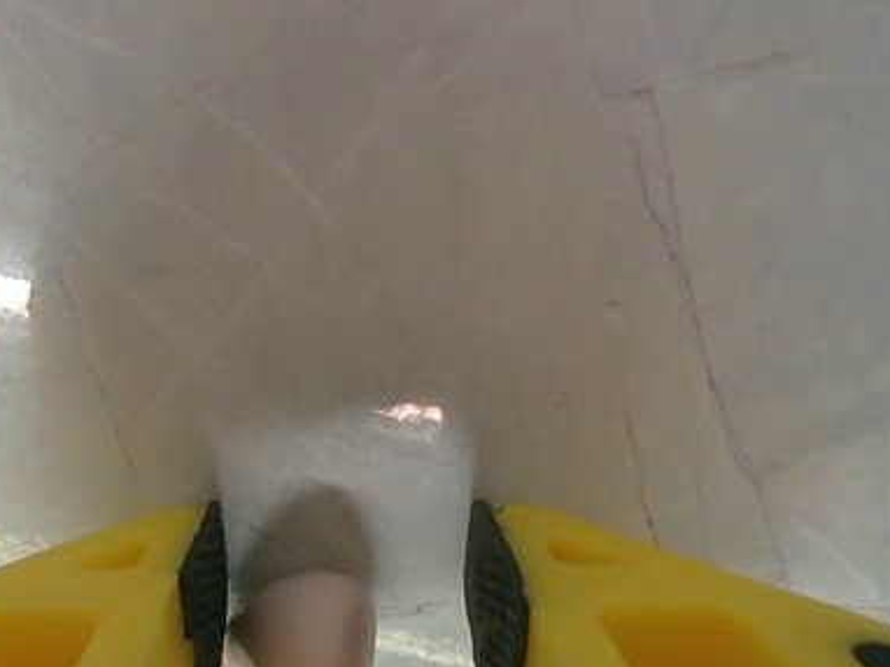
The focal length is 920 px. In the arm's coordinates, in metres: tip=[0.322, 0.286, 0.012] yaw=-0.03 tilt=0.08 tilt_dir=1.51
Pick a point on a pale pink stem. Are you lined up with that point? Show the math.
Pale pink stem: pixel (306, 651)
Spot straight below the gripper: (346, 553)
Offset right in the picture ≈ -0.004 m
Offset up in the picture ≈ -0.005 m
Picture right, in the arm's axes = (cos(yaw), sin(yaw)) = (cos(-0.03), sin(-0.03)) = (1.000, -0.030)
Picture up, in the arm's axes = (-sin(yaw), cos(yaw)) = (0.030, 1.000)
Move = offset right * picture right + offset up * picture up = -0.004 * (1.000, -0.030) + (-0.005) * (0.030, 1.000) = (-0.004, -0.005) m
Goal = tip + move = (0.322, 0.286) + (-0.004, -0.005) = (0.318, 0.281) m
Length of the move = sqrt((-0.004)^2 + (-0.005)^2) = 0.006 m
Lined up (within 0.02 m)? 0.006 < 0.02, so yes
